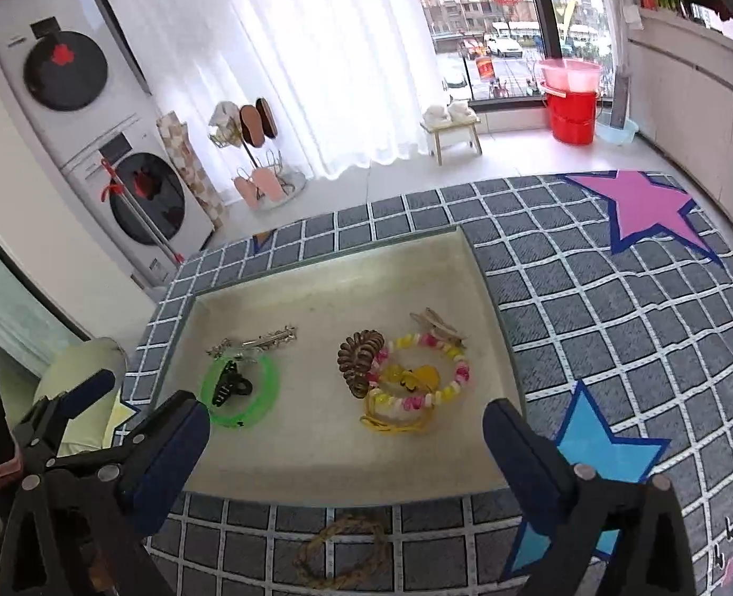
Q1. depth from camera for point (219, 87)
(Unit: cm) No need to be exact.
A1. Point (219, 87) sits about 141 cm away.

Q2. How far back from point (190, 441) is the beige tray at (322, 468) along the optical axis, in cm? No need to be exact.
A2. The gap is 12 cm.

Q3. How far off is the beige tray at (322, 468) from point (376, 575), in cm? No need to be exact.
A3. It comes to 8 cm.

Q4. How far is the mat at (617, 330) from where the picture was taken, in cm? No need to be exact.
A4. 19 cm.

Q5. Of point (408, 511) and point (135, 131), which lies nearer to the camera?
A5. Point (408, 511), by the look of it.

Q6. How far would I have to move to get from the mat at (617, 330) to point (375, 134) in a straight line, in cm? No need to be exact.
A6. It's about 171 cm.

